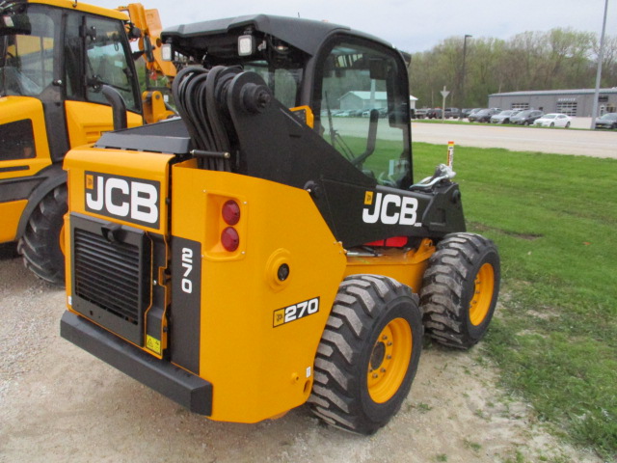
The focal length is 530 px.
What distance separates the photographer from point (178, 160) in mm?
2561

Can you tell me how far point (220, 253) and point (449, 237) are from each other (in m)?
2.29

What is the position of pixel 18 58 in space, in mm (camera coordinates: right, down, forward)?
(-2922, -1745, 5379)

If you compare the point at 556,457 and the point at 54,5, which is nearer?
the point at 556,457

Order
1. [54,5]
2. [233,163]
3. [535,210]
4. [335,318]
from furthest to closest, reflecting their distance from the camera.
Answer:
[535,210]
[54,5]
[335,318]
[233,163]

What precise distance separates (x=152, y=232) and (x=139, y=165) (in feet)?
1.12

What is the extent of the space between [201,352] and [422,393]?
5.64ft

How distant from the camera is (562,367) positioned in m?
3.91

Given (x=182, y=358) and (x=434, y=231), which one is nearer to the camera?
(x=182, y=358)

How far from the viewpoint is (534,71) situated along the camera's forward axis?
70.5 m

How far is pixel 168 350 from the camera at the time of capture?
2680mm

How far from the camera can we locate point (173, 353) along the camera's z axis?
2662mm

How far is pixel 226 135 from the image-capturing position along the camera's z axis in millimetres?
2324

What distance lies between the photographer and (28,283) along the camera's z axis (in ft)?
18.2

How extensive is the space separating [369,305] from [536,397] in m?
1.51

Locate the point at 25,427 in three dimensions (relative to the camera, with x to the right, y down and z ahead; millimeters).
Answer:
(-1658, 1149, 3125)

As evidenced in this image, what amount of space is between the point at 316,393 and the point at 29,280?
13.5ft

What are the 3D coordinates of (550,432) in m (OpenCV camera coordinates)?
(1.44, 1.19, 3.16)

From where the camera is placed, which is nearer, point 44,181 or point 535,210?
point 44,181

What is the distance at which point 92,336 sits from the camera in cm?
297

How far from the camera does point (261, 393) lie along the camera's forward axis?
249 cm

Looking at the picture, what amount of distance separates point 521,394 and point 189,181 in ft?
8.56

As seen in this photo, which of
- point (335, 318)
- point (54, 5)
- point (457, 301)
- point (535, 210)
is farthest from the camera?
point (535, 210)
